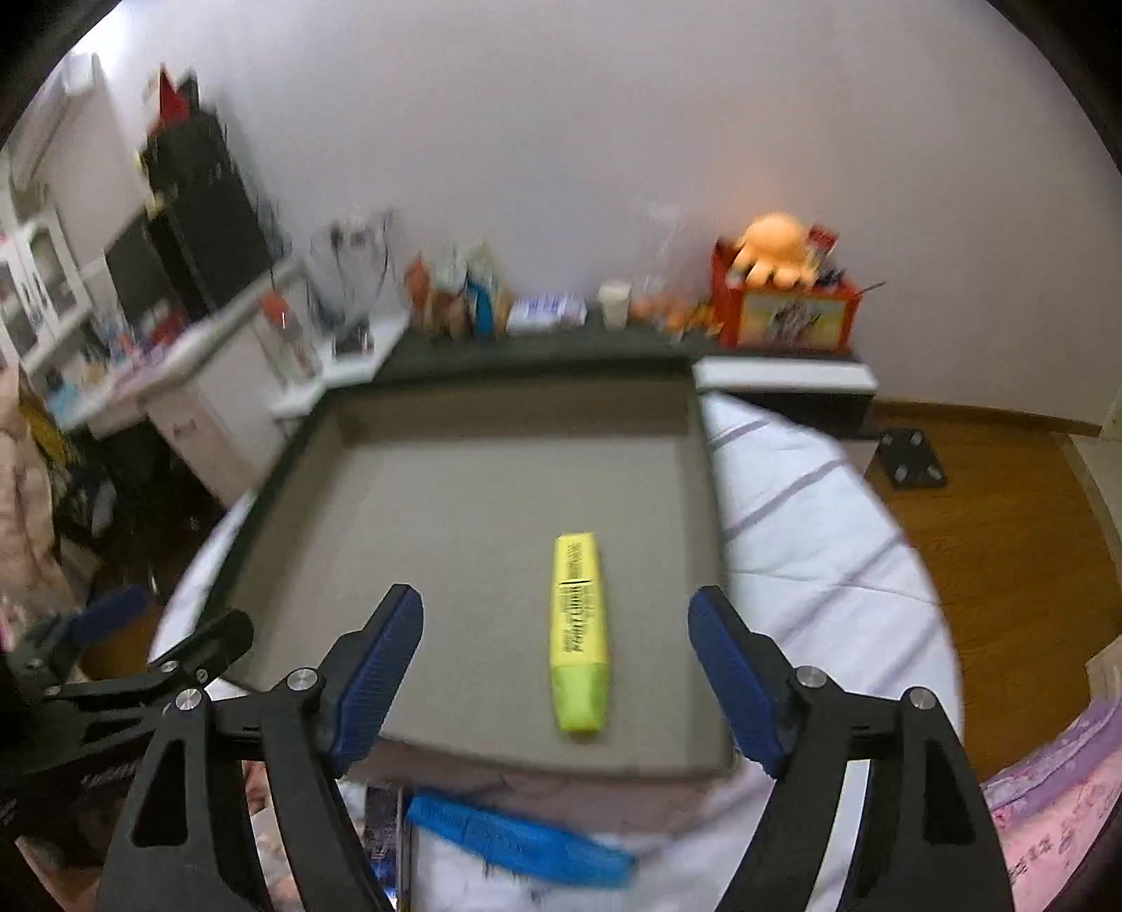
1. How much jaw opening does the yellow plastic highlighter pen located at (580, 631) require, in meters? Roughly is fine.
approximately 0.03 m
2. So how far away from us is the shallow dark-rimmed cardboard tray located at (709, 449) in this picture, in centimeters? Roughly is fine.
approximately 21 cm
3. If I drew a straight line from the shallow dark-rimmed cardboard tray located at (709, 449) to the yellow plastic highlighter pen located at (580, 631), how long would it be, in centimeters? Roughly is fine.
approximately 11 cm
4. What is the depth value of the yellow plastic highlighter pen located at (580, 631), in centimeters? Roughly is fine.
approximately 20 cm
